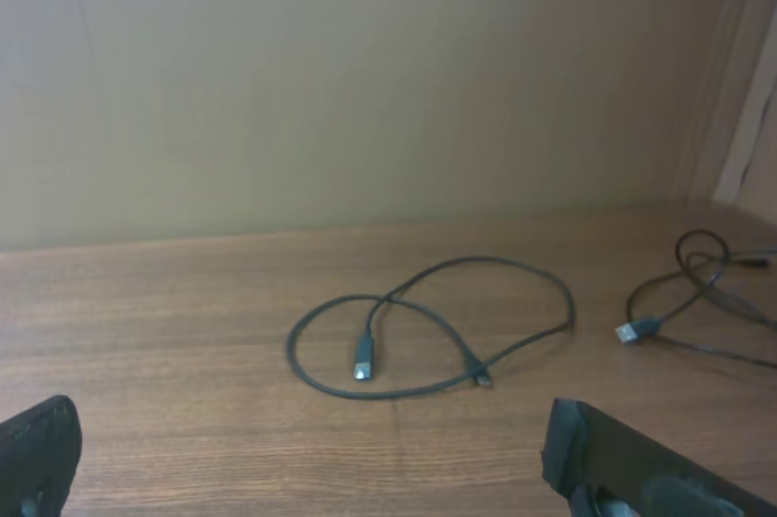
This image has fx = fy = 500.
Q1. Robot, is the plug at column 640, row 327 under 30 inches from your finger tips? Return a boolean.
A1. true

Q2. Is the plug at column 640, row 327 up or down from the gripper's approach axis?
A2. down

